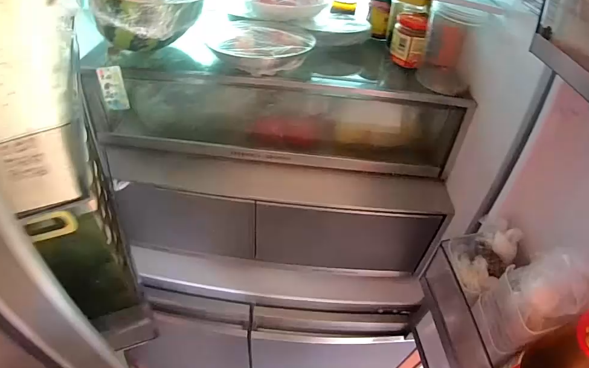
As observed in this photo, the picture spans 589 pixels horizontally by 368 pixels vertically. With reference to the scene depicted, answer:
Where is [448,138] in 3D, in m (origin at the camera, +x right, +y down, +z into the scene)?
(0.286, -0.078, 0.647)

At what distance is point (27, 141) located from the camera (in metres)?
0.19

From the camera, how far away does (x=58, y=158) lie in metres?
0.21

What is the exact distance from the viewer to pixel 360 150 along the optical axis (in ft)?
2.41

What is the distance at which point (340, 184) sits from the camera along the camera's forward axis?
27.68 inches

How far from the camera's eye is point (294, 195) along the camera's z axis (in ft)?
2.33

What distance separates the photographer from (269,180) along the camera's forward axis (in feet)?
2.31

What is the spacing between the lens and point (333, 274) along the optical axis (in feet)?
2.78

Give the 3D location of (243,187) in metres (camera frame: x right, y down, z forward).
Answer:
(-0.099, 0.007, 0.718)

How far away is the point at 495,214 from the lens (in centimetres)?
44.0

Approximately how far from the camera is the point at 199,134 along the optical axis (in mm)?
690

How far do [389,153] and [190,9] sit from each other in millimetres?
475

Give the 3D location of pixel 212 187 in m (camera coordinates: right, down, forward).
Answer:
(-0.160, 0.009, 0.720)
